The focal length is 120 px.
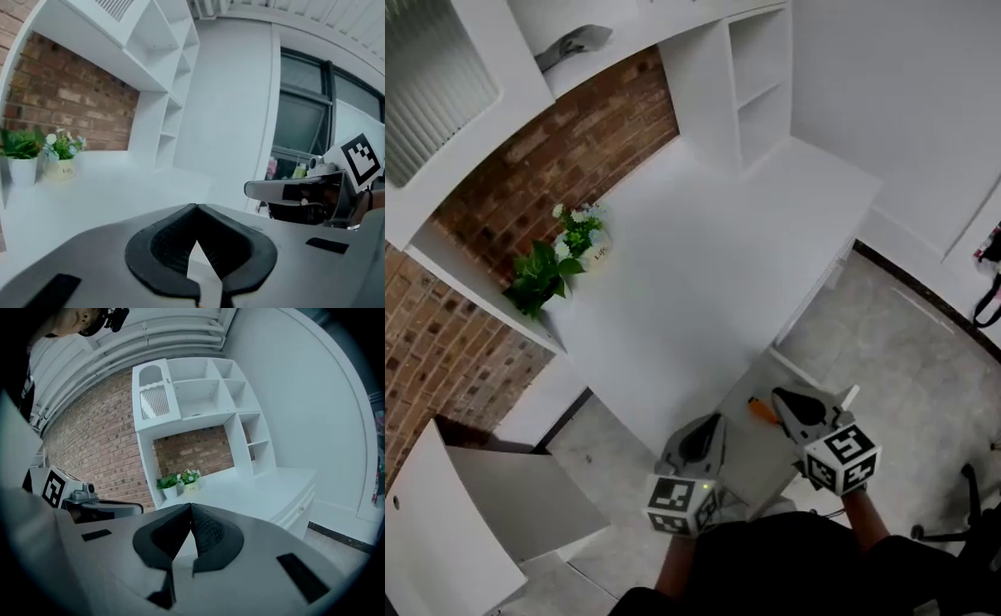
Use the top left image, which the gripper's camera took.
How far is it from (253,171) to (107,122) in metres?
1.27

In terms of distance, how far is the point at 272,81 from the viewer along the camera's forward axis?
3.448ft

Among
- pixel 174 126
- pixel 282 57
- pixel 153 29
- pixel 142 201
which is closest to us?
pixel 142 201

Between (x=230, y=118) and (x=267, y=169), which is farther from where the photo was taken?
(x=267, y=169)

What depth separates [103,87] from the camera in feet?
1.84

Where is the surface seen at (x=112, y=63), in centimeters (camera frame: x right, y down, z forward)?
(-35.5, -39.1, 41.0)

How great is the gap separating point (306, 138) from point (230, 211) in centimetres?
191.0

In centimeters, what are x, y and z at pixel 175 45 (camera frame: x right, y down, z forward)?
(-10.8, -69.3, 62.6)

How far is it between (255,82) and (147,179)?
1324 millimetres

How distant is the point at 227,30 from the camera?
1.10 metres

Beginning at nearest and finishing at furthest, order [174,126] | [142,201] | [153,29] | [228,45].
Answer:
[142,201], [153,29], [174,126], [228,45]

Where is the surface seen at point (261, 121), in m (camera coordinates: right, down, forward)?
(0.685, -0.318, 1.109)

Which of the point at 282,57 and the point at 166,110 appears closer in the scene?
the point at 166,110

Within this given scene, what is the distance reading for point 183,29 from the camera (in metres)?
0.64

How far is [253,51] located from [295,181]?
5.284ft

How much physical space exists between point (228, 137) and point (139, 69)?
95.5 centimetres

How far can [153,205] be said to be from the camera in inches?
16.41

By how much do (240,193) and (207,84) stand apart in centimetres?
117.5

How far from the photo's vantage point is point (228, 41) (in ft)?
3.64

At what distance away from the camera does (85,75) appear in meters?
0.44

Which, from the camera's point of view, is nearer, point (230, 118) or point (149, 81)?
point (149, 81)

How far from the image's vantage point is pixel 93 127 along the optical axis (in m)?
0.59

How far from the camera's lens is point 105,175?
0.52 meters
